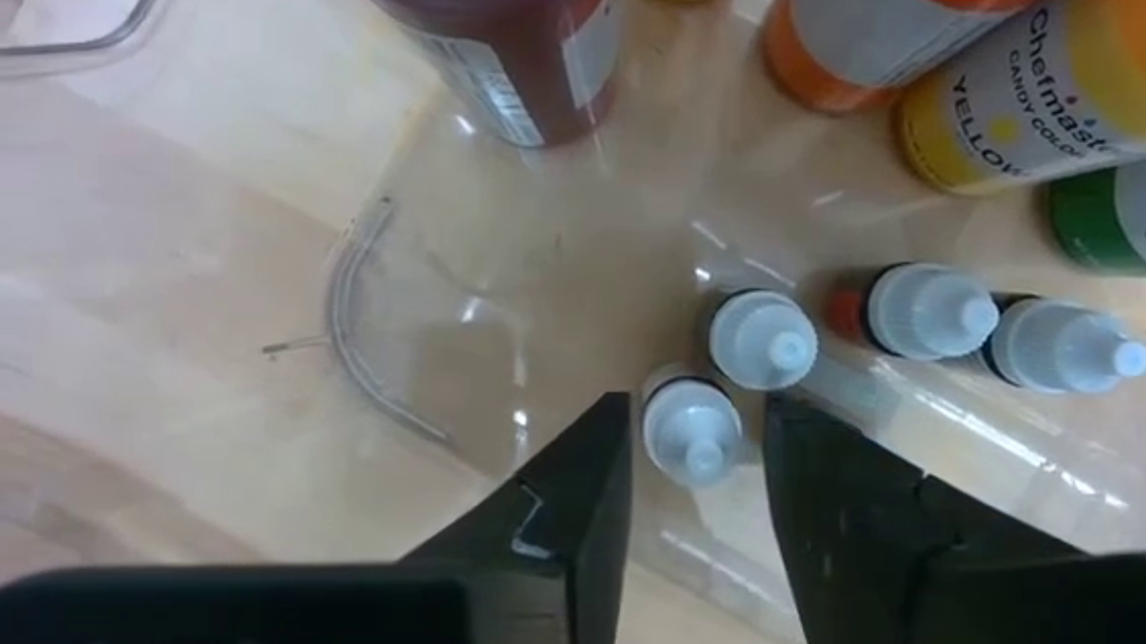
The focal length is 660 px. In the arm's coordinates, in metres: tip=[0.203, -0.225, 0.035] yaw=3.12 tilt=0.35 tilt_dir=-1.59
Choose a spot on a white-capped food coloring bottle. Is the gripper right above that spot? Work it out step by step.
White-capped food coloring bottle: at (689, 427)
Spot straight below the gripper: (710, 430)
Gap right in the picture ≈ -0.003 m
Gap up in the picture ≈ 0.001 m
Picture right, in the arm's axes = (cos(yaw), sin(yaw)) = (cos(3.12), sin(3.12)) = (-1.000, 0.022)
Picture up, in the arm's axes = (-sin(yaw), cos(yaw)) = (-0.022, -1.000)
Move = gap right * picture right + gap up * picture up = -0.003 * (-1.000, 0.022) + 0.001 * (-0.022, -1.000) = (0.003, -0.001) m
New position = tip + move = (0.203, -0.225) + (0.003, -0.001) = (0.206, -0.226) m
Length of the move = sqrt(0.003^2 + (-0.001)^2) = 0.003 m
Lined up (within 0.02 m)? 0.003 < 0.02, so yes
